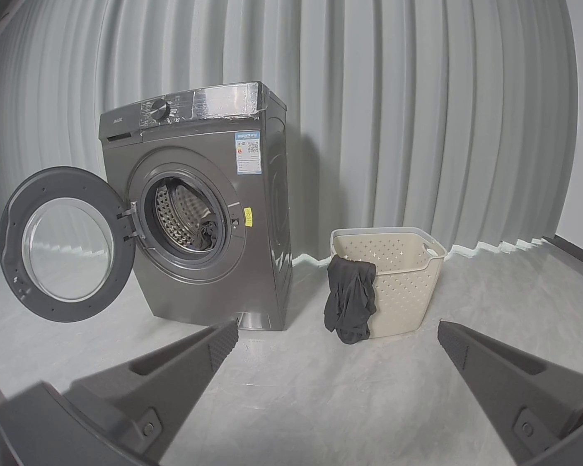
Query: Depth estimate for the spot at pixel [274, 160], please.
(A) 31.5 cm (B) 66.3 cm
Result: B
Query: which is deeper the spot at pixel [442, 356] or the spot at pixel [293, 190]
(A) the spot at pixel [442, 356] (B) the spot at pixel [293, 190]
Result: B
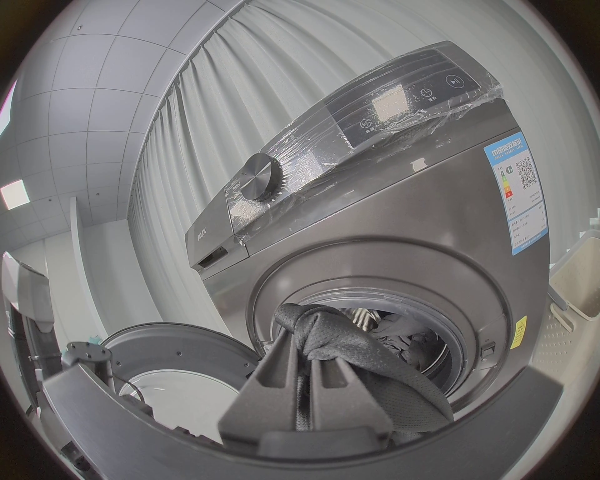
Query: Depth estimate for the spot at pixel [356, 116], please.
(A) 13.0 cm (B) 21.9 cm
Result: A
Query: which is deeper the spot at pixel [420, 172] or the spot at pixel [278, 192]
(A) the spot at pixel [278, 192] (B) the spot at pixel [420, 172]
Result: A
